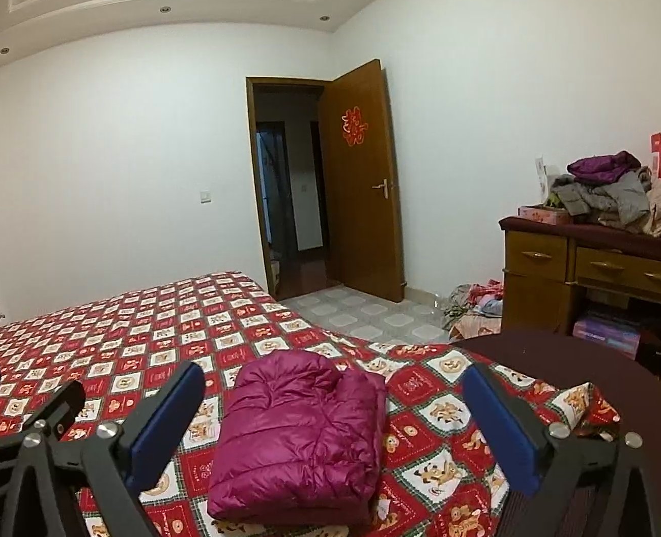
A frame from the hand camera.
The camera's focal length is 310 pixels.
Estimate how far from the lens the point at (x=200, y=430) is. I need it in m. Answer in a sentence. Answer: The camera is separated from the point at (x=200, y=430) by 0.39 meters.
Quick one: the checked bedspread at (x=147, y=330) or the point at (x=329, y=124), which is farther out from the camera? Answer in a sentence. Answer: Looking at the point at (x=329, y=124) and the checked bedspread at (x=147, y=330), the one further back is the point at (x=329, y=124).
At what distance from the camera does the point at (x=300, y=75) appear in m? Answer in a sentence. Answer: The scene depth at the point at (x=300, y=75) is 2.35 meters.
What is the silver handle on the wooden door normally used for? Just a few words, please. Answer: Opening and closing the door
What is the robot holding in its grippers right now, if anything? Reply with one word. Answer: Nothing
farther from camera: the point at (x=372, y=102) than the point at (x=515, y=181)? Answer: Yes.
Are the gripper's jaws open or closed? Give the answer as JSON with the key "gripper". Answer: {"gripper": "open"}
